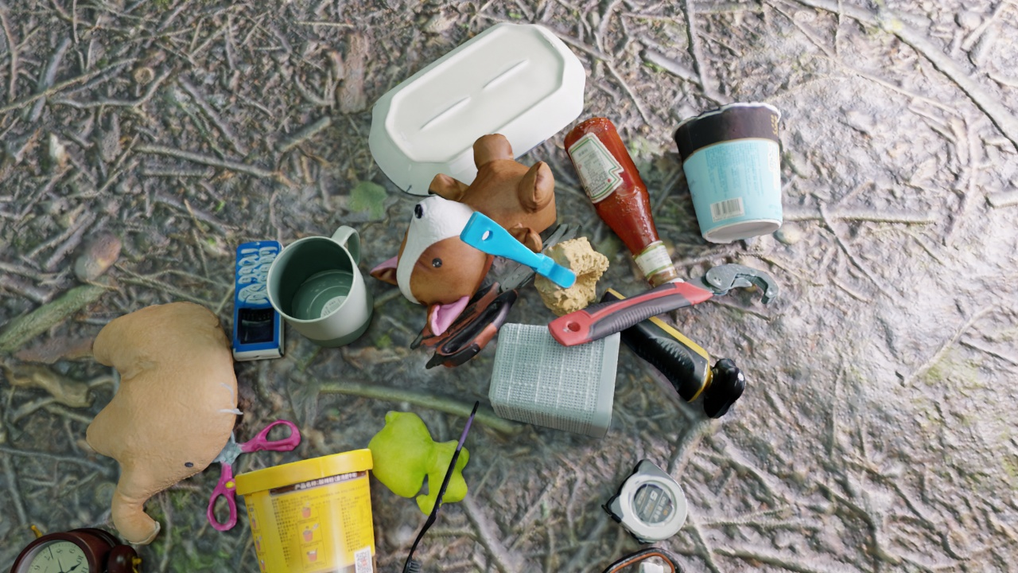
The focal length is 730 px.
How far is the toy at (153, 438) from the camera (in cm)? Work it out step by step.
Opposite edges: (163, 303), (148, 544)
True span parallel to the image plane: about 22.8 cm
Span in pixels = sqrt((163 - 148)^2 + (544 - 303)^2) = 241 px
Depth = focal length * true span / span in pixels = 730 * 22.8 / 241 = 69.1 cm
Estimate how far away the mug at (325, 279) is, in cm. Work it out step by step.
Opposite edges: (341, 225), (341, 346)
True span parallel to the image plane: about 11.8 cm
Span in pixels = 346 - 225 = 121 px
Depth = focal length * true span / span in pixels = 730 * 11.8 / 121 = 71.2 cm
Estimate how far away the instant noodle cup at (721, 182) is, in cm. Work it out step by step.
Opposite edges: (730, 103), (729, 243)
True span parallel to the image plane: about 14.4 cm
Span in pixels = sqrt((730 - 729)^2 + (243 - 103)^2) = 140 px
Depth = focal length * true span / span in pixels = 730 * 14.4 / 140 = 75.1 cm
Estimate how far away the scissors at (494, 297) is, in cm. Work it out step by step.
Opposite edges: (425, 367), (576, 224)
True span parallel to the image plane: about 21.2 cm
Span in pixels = sqrt((576 - 425)^2 + (367 - 224)^2) = 208 px
Depth = focal length * true span / span in pixels = 730 * 21.2 / 208 = 74.4 cm
